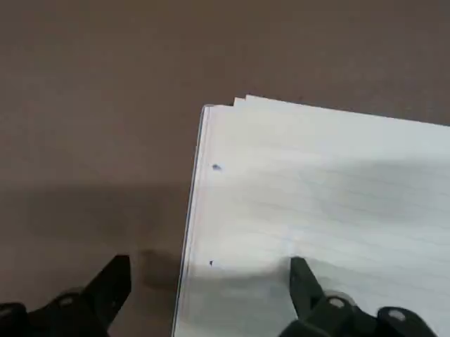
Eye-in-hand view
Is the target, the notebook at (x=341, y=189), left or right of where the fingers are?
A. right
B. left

A. right

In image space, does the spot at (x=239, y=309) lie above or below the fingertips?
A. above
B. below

B. below

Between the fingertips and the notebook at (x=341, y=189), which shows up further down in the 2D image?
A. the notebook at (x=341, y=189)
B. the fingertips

B. the fingertips

